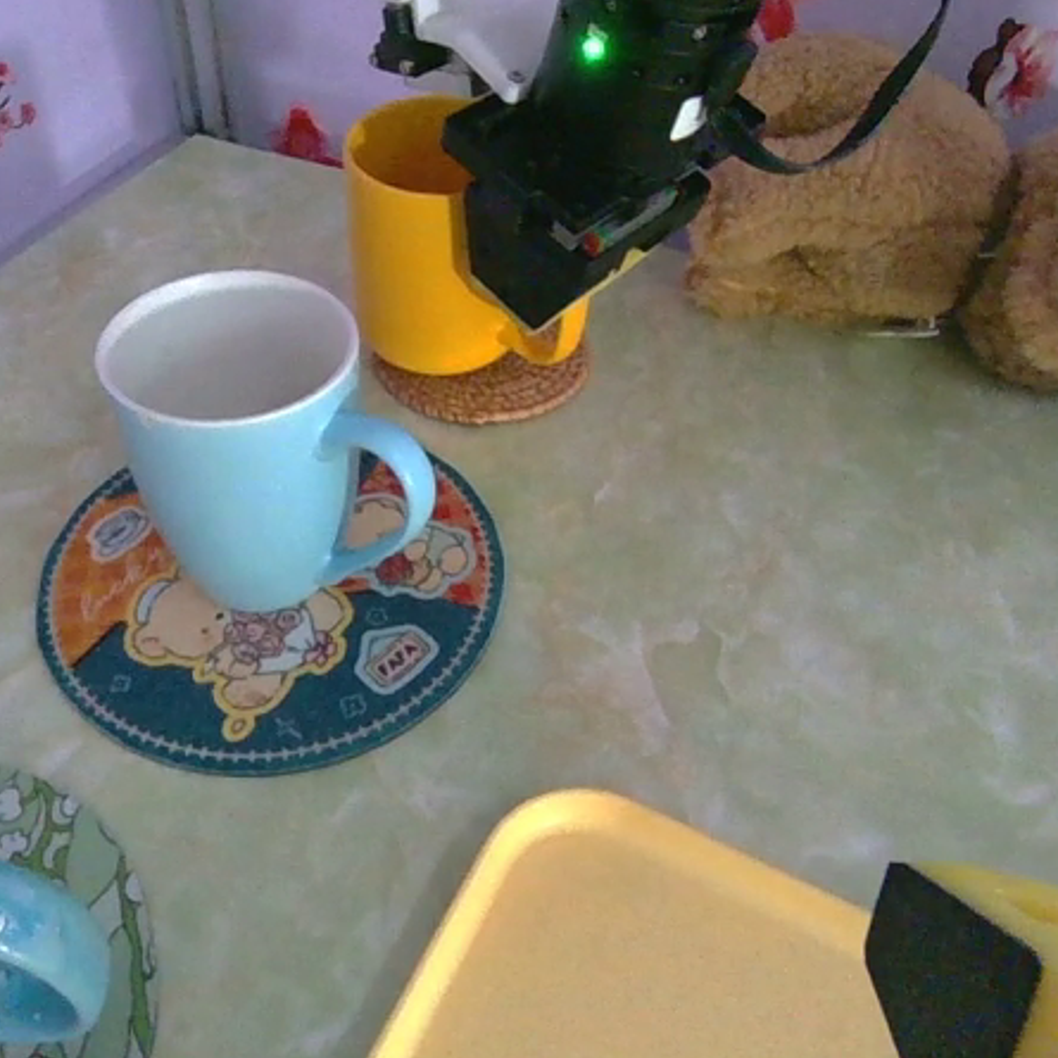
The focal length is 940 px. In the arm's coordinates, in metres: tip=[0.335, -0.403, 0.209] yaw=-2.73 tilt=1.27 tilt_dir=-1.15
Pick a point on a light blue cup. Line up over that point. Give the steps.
Light blue cup: at (227, 367)
Spot straight below the gripper: below the image
Error right in the image ≈ -0.072 m
Error up in the image ≈ 0.237 m
Image right, in the arm's axes = (cos(yaw), sin(yaw)) = (cos(-2.73), sin(-2.73)) = (-0.916, -0.400)
Image up, in the arm's axes = (-sin(yaw), cos(yaw)) = (0.400, -0.916)
Move = error right · image right + error up · image up = -0.072 · (-0.916, -0.400) + 0.237 · (0.400, -0.916) = (0.161, -0.188) m
Goal = tip + move = (0.335, -0.403) + (0.161, -0.188) = (0.496, -0.591) m
Distance to move = √(0.161² + (-0.188)²) = 0.248 m
Already lined up (within 0.02 m)? 0.248 ≥ 0.02, so no
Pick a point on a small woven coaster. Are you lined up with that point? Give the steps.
Small woven coaster: at (507, 391)
Spot straight below the gripper: below the image
Error right in the image ≈ 0.037 m
Error up in the image ≈ 0.313 m
Image right, in the arm's axes = (cos(yaw), sin(yaw)) = (cos(-2.73), sin(-2.73)) = (-0.916, -0.400)
Image up, in the arm's axes = (-sin(yaw), cos(yaw)) = (0.400, -0.916)
Move = error right · image right + error up · image up = 0.037 · (-0.916, -0.400) + 0.313 · (0.400, -0.916) = (0.091, -0.302) m
Goal = tip + move = (0.335, -0.403) + (0.091, -0.302) = (0.426, -0.705) m
Distance to move = √(0.091² + (-0.302)²) = 0.315 m
Lined up (within 0.02 m)? 0.315 ≥ 0.02, so no
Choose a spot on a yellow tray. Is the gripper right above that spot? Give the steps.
Yellow tray: at (624, 973)
Spot straight below the gripper: below the image
Error right in the image ≈ 0.056 m
Error up in the image ≈ 0.053 m
Image right, in the arm's axes = (cos(yaw), sin(yaw)) = (cos(-2.73), sin(-2.73)) = (-0.916, -0.400)
Image up, in the arm's axes = (-sin(yaw), cos(yaw)) = (0.400, -0.916)
Move = error right · image right + error up · image up = 0.056 · (-0.916, -0.400) + 0.053 · (0.400, -0.916) = (-0.030, -0.071) m
Goal = tip + move = (0.335, -0.403) + (-0.030, -0.071) = (0.305, -0.474) m
Distance to move = √((-0.030)² + (-0.071)²) = 0.077 m
Lined up (within 0.02 m)? 0.077 ≥ 0.02, so no
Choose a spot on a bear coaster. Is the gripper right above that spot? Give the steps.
Bear coaster: at (205, 688)
Spot straight below the gripper: below the image
Error right in the image ≈ -0.079 m
Error up in the image ≈ 0.150 m
Image right, in the arm's axes = (cos(yaw), sin(yaw)) = (cos(-2.73), sin(-2.73)) = (-0.916, -0.400)
Image up, in the arm's axes = (-sin(yaw), cos(yaw)) = (0.400, -0.916)
Move = error right · image right + error up · image up = -0.079 · (-0.916, -0.400) + 0.150 · (0.400, -0.916) = (0.132, -0.106) m
Goal = tip + move = (0.335, -0.403) + (0.132, -0.106) = (0.467, -0.509) m
Distance to move = √(0.132² + (-0.106)²) = 0.169 m
Lined up (within 0.02 m)? 0.169 ≥ 0.02, so no
